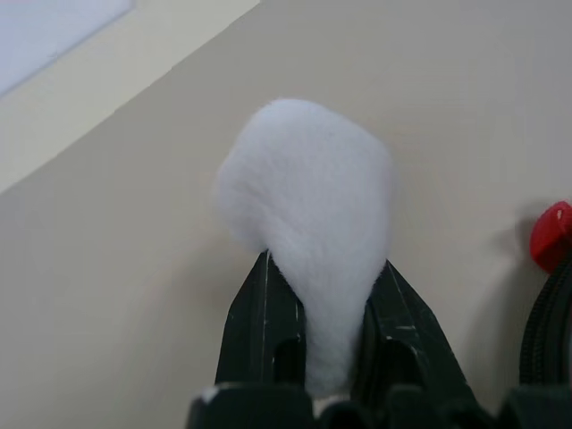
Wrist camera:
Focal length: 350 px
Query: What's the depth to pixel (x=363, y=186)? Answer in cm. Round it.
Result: 7 cm.
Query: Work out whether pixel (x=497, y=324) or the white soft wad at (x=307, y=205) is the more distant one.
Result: Pixel (x=497, y=324).
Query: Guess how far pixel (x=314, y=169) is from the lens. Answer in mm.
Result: 72 mm.
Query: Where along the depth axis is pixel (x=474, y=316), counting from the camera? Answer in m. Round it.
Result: 0.13 m.
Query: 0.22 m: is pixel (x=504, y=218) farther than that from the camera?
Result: No.
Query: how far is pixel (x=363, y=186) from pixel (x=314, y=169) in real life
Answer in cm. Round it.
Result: 1 cm.
